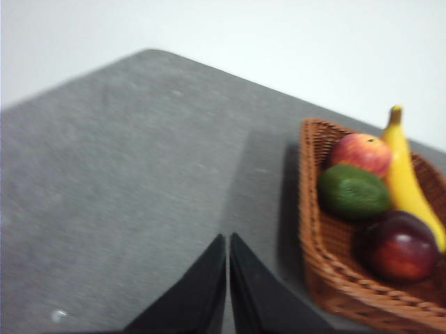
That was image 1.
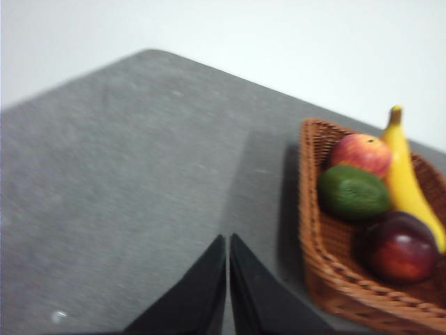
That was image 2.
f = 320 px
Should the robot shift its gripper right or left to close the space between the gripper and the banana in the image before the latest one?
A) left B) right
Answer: B
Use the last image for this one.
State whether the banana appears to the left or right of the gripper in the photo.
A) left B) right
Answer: B
